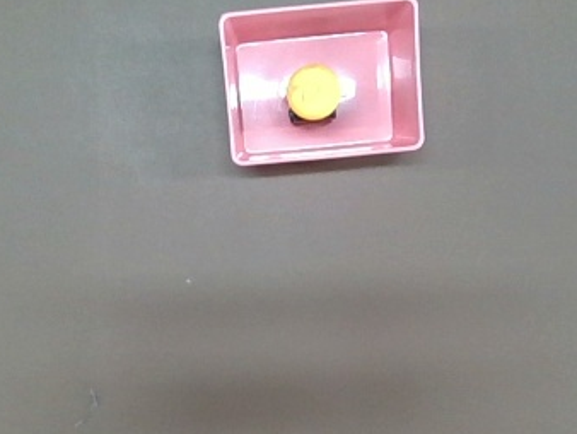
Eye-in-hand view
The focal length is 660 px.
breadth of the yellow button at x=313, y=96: 1.5 in
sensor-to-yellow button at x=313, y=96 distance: 18.5 in
